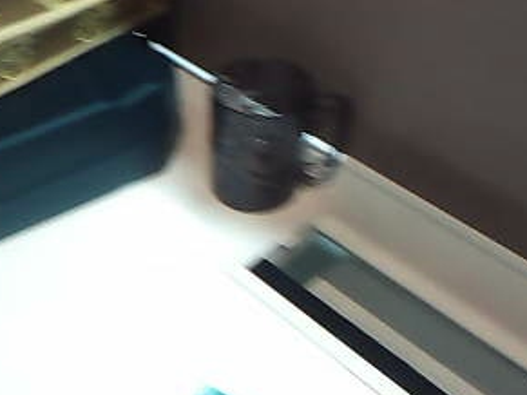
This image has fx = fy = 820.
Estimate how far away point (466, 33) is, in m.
0.512
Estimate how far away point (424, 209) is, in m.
0.570
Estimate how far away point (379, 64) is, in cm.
57.9
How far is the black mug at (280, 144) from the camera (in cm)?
63.7
